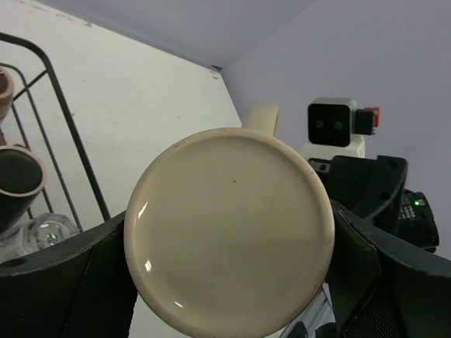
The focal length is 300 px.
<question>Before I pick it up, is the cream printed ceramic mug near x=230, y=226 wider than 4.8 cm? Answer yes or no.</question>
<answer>Yes</answer>
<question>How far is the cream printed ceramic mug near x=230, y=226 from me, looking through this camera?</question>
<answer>Around 0.10 m.</answer>
